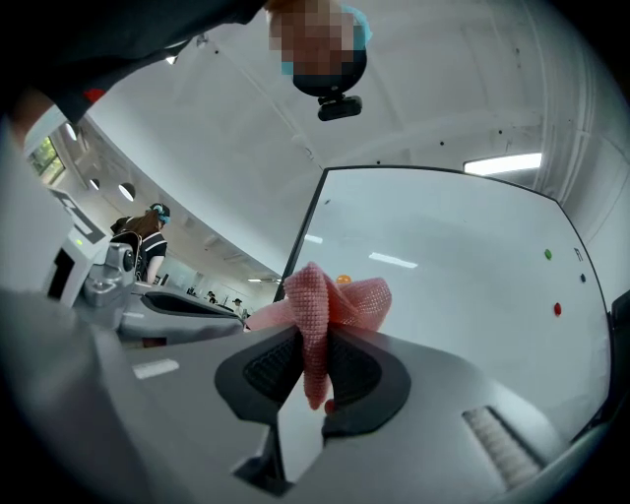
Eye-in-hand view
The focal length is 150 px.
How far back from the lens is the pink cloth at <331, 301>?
103 mm
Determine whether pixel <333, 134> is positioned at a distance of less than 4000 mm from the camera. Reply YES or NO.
YES
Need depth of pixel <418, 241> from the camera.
301 mm
